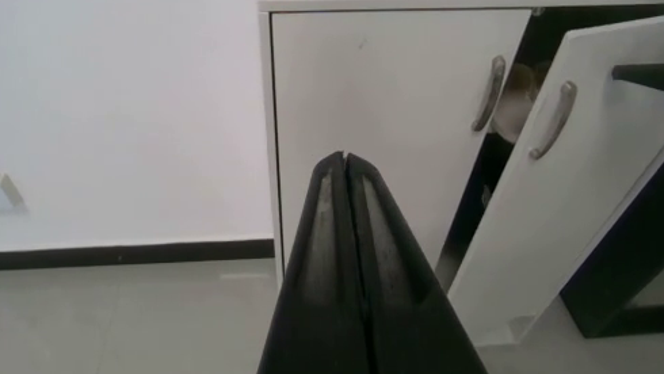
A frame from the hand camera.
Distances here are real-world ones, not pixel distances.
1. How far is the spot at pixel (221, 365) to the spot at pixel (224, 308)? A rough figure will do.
around 12 centimeters
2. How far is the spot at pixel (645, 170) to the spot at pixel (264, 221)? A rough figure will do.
around 66 centimeters
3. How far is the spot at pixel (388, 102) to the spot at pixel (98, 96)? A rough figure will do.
around 50 centimeters
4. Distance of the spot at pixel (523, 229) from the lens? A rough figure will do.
around 62 centimeters
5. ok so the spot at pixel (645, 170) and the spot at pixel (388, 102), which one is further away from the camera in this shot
the spot at pixel (645, 170)
